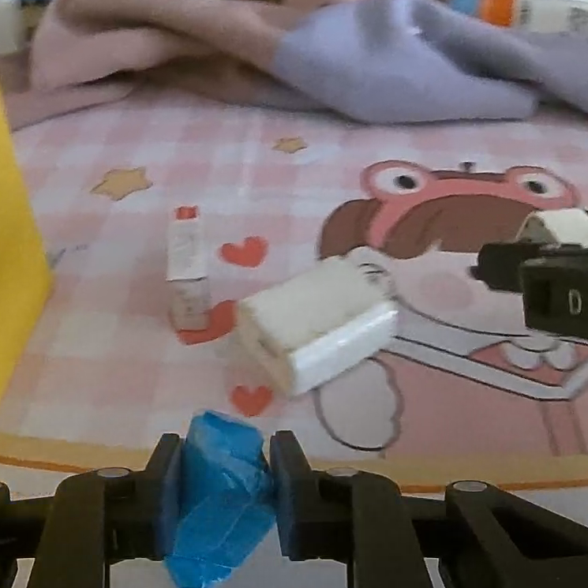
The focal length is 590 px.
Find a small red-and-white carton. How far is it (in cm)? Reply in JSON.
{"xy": [189, 264], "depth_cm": 24.7}
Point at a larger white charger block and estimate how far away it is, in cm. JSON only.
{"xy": [313, 327], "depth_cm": 22.3}
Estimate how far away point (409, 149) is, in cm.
36.1
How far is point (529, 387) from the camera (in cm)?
22.7
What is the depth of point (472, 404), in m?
0.224
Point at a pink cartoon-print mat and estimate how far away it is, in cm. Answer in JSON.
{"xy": [390, 170], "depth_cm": 34.4}
